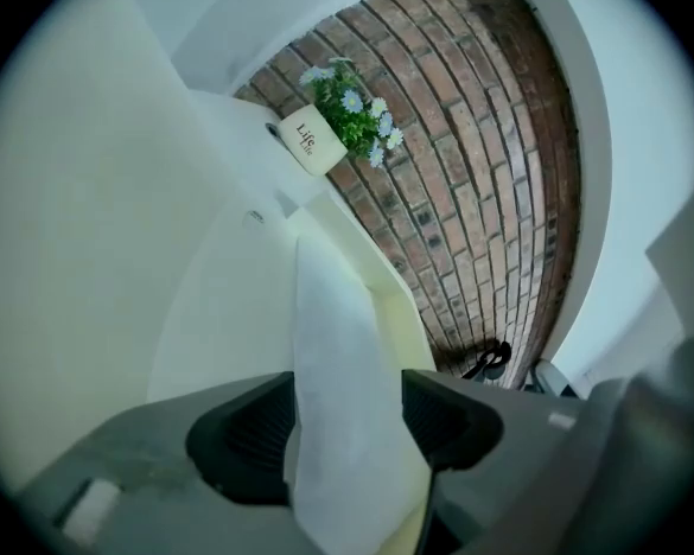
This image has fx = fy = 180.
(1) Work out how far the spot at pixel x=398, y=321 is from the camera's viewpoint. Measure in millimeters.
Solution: Roughly 247 millimeters
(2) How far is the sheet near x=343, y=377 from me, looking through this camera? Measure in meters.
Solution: Roughly 0.142 meters
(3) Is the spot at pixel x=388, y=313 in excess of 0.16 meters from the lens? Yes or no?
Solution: Yes
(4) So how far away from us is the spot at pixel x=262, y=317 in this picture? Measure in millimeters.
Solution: Roughly 107 millimeters
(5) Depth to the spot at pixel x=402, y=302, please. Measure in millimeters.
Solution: Roughly 250 millimeters
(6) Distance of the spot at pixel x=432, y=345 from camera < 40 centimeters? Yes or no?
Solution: No
